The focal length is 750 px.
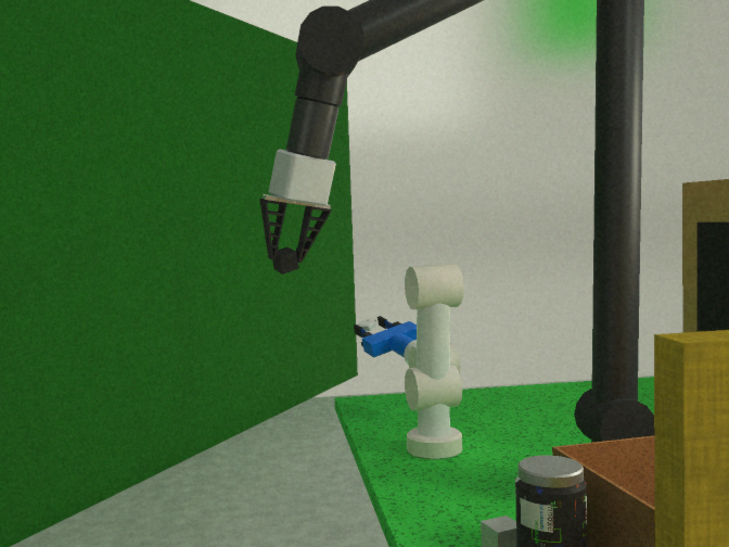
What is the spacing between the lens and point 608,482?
0.83 m

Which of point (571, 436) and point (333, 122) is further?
point (571, 436)

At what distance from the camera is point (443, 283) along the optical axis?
126.1 cm

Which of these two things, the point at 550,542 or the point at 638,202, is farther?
the point at 638,202

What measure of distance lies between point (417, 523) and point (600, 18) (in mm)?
754

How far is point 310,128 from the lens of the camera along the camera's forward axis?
38.50 inches

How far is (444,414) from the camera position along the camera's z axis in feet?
4.29

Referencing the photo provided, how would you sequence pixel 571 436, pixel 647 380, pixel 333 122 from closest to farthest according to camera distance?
1. pixel 333 122
2. pixel 571 436
3. pixel 647 380

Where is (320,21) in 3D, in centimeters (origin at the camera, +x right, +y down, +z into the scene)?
(-5.5, -31.8, 93.9)

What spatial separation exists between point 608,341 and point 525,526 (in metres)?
0.36

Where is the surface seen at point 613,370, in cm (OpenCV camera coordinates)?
(35.9, 14.0, 108.3)

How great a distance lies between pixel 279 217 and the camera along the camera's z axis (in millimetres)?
1017

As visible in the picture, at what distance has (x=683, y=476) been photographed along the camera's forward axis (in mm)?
265

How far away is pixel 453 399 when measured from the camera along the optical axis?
1303 millimetres

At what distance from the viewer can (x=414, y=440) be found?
1302mm

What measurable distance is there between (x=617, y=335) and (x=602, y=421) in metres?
0.12

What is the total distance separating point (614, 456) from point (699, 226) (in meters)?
0.60
